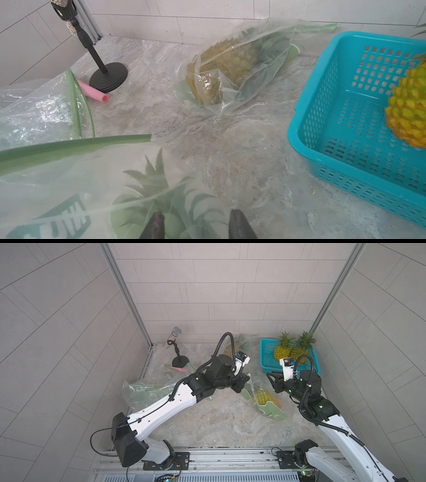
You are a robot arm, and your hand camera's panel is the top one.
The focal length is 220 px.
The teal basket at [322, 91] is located 0.333 m from the end effector's fingertips.
